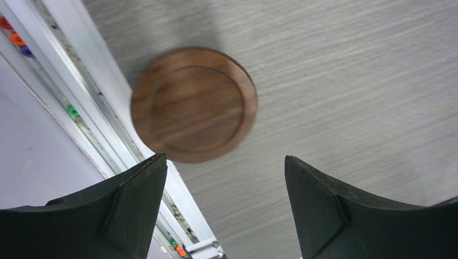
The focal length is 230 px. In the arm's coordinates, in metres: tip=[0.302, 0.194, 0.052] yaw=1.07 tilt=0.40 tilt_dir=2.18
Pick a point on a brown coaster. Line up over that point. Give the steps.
Brown coaster: pixel (194, 103)
Spot straight below the gripper: (217, 131)
Gap right in the image ≈ -0.016 m
Gap up in the image ≈ 0.024 m
Image right, in the arm's axes = (cos(yaw), sin(yaw)) = (cos(1.07), sin(1.07)) = (0.480, 0.877)
Image up, in the arm's axes = (-sin(yaw), cos(yaw)) = (-0.877, 0.480)
Move = gap right × image right + gap up × image up = -0.016 × (0.480, 0.877) + 0.024 × (-0.877, 0.480) = (-0.029, -0.003) m
Target = tip + move = (0.302, 0.194) + (-0.029, -0.003) = (0.273, 0.191) m
Length of the move = √((-0.029)² + (-0.003)²) = 0.029 m
Lined up already (within 0.02 m)? 0.029 ≥ 0.02, so no
